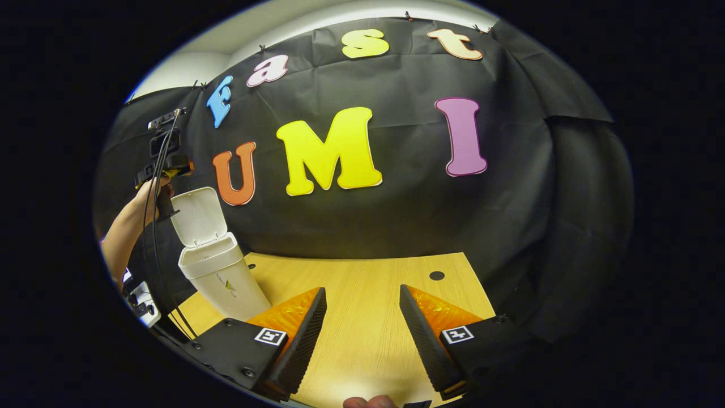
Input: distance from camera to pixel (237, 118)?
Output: The picture puts pixel (237, 118) at a depth of 556 mm.
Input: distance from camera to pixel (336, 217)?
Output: The picture puts pixel (336, 217) at a depth of 619 mm.
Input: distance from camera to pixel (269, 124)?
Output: The picture puts pixel (269, 124) at a depth of 560 mm.
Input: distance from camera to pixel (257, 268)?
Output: The picture puts pixel (257, 268) at a depth of 688 mm.
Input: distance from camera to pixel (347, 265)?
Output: The picture puts pixel (347, 265) at a depth of 681 mm.
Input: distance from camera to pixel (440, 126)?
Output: The picture puts pixel (440, 126) at a depth of 461 mm.
